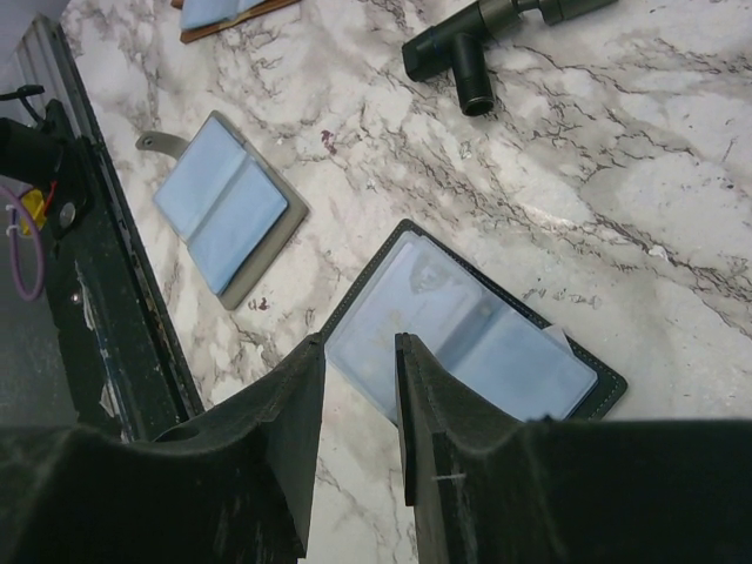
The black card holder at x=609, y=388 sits 14.0 centimeters from the gripper's fingertips.
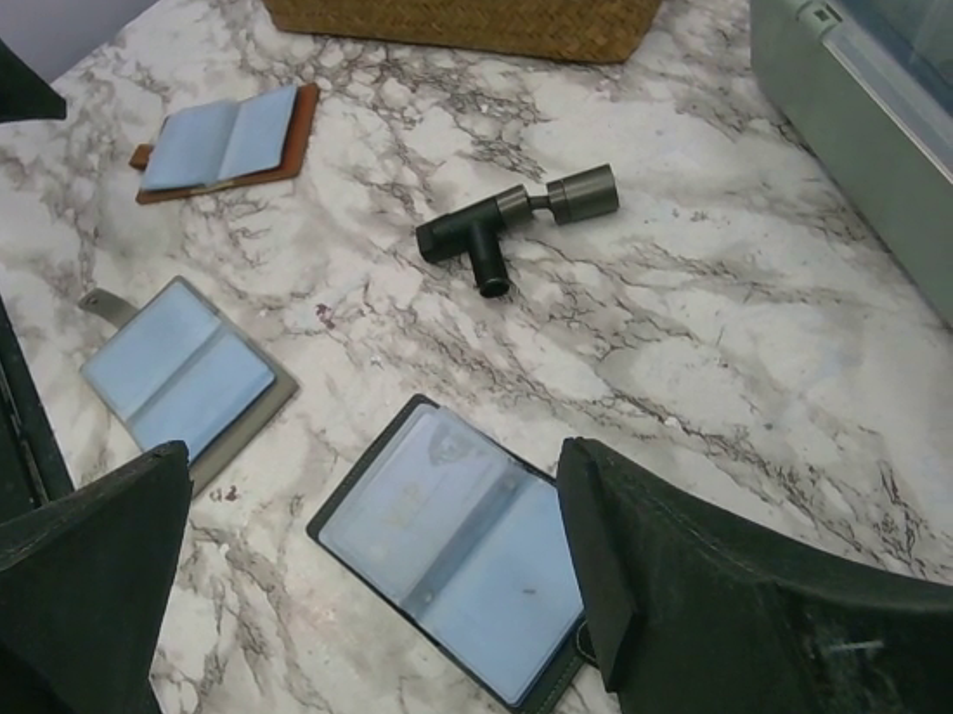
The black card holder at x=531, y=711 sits 21.6 centimeters from the gripper's fingertips.
